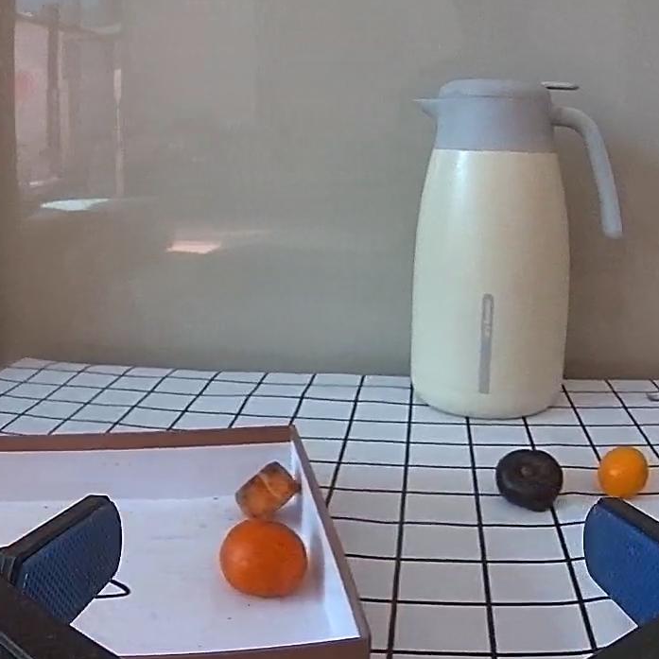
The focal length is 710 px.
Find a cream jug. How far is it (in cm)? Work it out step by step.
Position in the image: (489, 249)
Edges: (512, 416), (522, 82)
Apparent size = √((522 − 512)² + (416 − 82)²) = 334 px
Real size ≈ 26.7 cm
Distance from the camera = focal length × real size ÷ apparent size = 710 × 26.7 ÷ 334 = 56.8 cm
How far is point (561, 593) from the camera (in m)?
0.34
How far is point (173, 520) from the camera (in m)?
0.40
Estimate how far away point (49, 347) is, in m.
0.74
